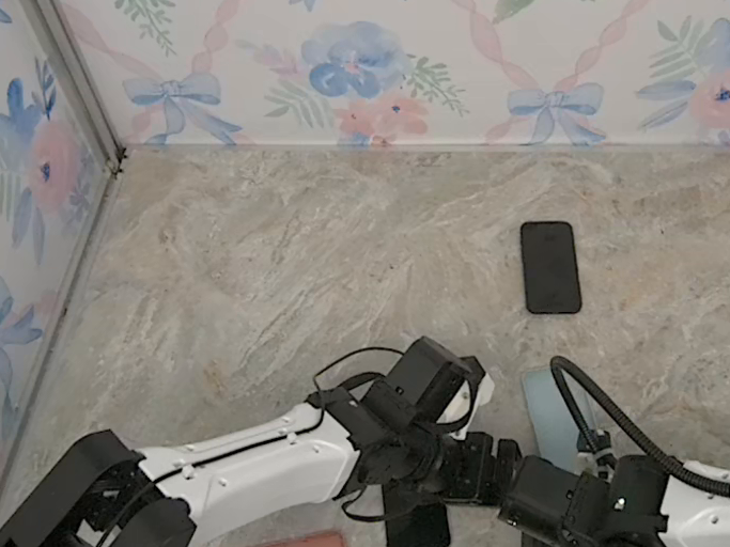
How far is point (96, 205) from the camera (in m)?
1.231
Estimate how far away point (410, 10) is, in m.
1.077
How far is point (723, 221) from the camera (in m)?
1.157
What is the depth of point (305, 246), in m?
1.118
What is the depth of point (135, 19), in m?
1.091
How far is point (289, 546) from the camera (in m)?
0.862
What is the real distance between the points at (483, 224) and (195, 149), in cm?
46.7
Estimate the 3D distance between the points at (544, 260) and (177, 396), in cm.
50.9
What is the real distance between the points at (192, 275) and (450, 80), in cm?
46.0
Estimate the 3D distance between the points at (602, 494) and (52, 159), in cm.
87.5
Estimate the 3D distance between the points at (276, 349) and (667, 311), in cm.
51.2
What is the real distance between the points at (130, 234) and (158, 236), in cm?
4.0
